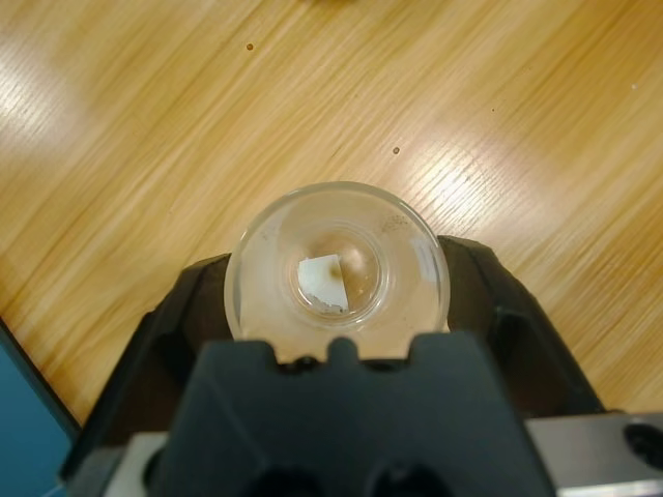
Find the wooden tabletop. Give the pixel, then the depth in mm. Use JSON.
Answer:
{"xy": [466, 115], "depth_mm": 173}

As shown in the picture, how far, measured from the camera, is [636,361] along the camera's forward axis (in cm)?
19.0

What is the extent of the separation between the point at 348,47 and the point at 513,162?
0.113 meters

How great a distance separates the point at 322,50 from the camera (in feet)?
0.550

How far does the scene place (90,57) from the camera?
16.4 centimetres

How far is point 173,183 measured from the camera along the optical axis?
172 millimetres

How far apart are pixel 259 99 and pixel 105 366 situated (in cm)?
17.9

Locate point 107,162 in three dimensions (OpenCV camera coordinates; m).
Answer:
(-0.129, -0.059, 0.170)

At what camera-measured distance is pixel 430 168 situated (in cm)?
17.6

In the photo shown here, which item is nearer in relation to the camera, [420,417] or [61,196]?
[420,417]

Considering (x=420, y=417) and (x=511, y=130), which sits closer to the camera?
(x=420, y=417)

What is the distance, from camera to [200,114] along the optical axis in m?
0.169

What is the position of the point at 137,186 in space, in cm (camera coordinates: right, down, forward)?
(-11.3, -4.6, 17.2)

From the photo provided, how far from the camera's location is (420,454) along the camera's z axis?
4.1cm

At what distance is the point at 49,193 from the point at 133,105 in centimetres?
6.9

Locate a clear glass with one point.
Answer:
(338,265)

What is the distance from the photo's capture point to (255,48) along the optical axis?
166mm

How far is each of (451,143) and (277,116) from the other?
99mm
